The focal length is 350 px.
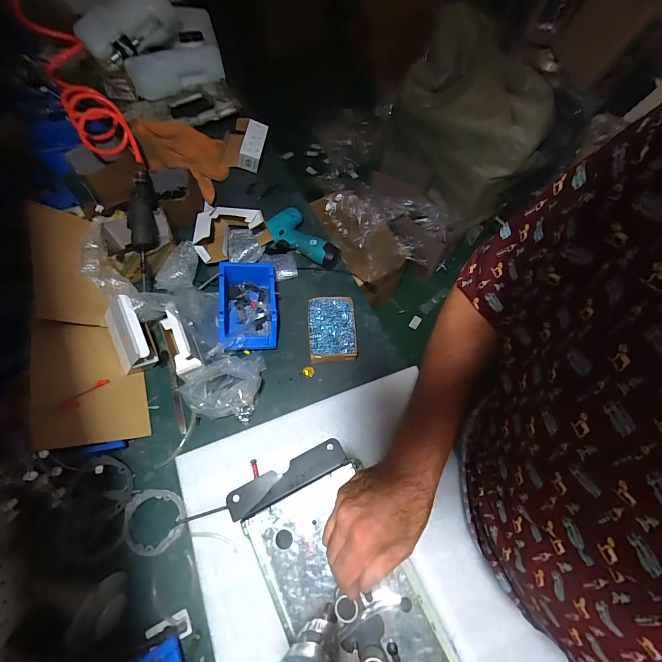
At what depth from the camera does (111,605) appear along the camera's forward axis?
1.712 feet

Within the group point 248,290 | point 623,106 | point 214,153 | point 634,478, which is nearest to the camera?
point 634,478

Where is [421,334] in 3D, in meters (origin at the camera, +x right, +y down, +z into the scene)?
(0.408, 0.016, 1.570)

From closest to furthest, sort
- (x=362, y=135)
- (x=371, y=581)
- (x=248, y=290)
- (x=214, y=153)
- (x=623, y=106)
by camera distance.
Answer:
(x=371, y=581) → (x=248, y=290) → (x=214, y=153) → (x=623, y=106) → (x=362, y=135)

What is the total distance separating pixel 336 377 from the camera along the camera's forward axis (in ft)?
2.41

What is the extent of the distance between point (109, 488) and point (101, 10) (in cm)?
107.8

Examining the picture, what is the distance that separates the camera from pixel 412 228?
1413 mm

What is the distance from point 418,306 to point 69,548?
4.735 ft

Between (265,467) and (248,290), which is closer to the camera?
(265,467)

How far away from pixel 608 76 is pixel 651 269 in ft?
5.25

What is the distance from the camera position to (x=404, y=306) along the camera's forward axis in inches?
63.91

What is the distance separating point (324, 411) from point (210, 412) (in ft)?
0.71

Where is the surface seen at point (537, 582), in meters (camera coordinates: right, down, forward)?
(0.180, 0.219, 0.303)

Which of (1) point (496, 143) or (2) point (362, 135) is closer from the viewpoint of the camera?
(1) point (496, 143)

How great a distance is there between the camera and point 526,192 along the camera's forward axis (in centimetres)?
140.7

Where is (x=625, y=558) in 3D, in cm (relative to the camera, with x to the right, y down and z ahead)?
(16.9, 13.1, 19.9)

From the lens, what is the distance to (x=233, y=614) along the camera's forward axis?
564 mm

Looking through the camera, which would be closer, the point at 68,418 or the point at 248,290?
the point at 68,418

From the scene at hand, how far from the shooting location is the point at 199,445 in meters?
0.66

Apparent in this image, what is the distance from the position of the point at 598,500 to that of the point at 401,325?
1391mm

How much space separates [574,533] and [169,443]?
650 millimetres

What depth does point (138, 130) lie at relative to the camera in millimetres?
840

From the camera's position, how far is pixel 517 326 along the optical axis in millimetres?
305
